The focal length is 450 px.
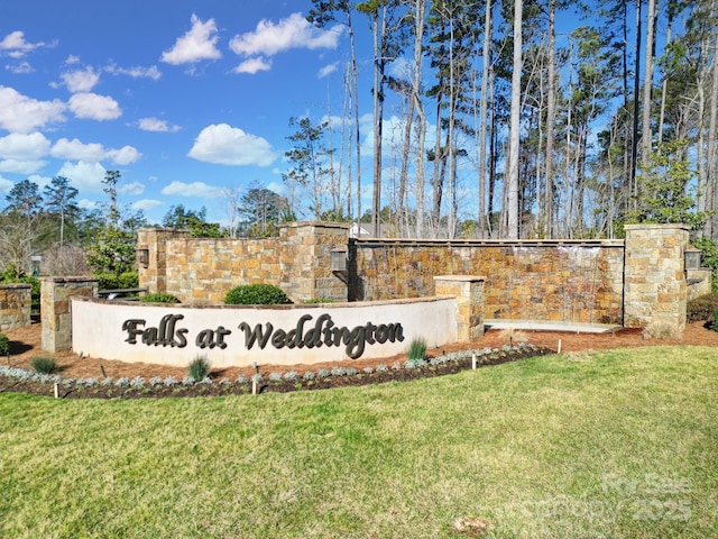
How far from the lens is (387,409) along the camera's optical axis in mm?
5469

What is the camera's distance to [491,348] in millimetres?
8430

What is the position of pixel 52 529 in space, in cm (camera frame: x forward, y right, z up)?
(324, -223, -189)

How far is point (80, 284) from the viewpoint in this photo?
8.84m

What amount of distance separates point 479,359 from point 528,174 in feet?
91.8

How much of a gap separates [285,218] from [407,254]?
1404 cm

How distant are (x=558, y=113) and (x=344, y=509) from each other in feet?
97.8

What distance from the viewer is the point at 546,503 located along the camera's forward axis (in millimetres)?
3439

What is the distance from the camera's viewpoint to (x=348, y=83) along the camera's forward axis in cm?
2556

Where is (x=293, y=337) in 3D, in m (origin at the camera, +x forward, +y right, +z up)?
(7.45, -1.10, -1.13)

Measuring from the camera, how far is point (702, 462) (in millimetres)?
4047

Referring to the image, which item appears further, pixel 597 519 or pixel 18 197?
pixel 18 197

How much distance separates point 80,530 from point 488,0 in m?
21.6

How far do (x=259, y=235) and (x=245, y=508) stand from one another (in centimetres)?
1686

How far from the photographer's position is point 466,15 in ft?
73.9

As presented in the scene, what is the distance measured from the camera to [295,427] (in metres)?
4.94

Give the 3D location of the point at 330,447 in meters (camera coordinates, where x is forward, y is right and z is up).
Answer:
(4.46, -0.29, -1.78)

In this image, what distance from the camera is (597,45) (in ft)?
78.9

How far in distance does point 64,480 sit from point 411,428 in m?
3.31

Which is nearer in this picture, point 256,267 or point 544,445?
point 544,445

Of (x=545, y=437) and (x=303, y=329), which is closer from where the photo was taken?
(x=545, y=437)

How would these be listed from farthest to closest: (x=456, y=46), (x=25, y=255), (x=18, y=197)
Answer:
(x=18, y=197) > (x=25, y=255) > (x=456, y=46)

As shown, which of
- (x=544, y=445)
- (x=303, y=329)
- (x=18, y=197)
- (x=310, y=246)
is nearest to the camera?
(x=544, y=445)
